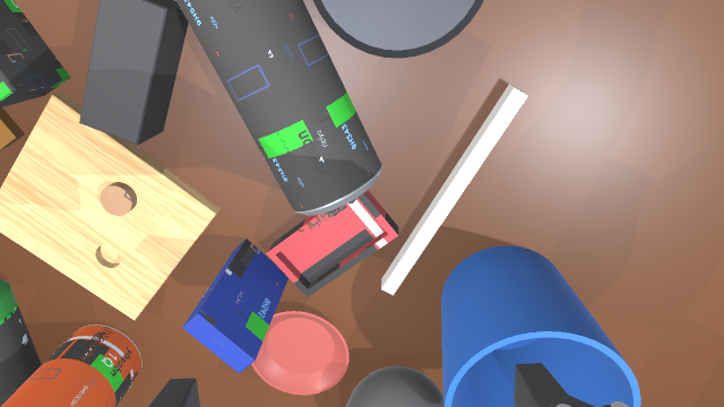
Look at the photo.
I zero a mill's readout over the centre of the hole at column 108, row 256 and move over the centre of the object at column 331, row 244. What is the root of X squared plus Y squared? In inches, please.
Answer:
About 5.6 inches
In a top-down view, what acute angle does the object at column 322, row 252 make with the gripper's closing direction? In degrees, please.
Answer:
About 36 degrees
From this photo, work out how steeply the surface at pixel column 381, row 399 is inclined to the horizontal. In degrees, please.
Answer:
About 67 degrees
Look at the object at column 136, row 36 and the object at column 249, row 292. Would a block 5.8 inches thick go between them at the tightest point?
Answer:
No
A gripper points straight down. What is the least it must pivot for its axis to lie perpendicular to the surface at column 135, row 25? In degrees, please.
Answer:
About 0 degrees
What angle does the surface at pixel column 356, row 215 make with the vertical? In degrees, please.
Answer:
About 90 degrees
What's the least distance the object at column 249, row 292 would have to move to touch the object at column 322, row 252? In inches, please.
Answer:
About 0.2 inches
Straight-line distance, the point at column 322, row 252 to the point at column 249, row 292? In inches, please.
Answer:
About 2.1 inches
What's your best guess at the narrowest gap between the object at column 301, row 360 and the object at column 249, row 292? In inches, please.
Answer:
About 0.5 inches
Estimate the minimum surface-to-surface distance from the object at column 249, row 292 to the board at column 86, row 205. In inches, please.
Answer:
About 0.9 inches
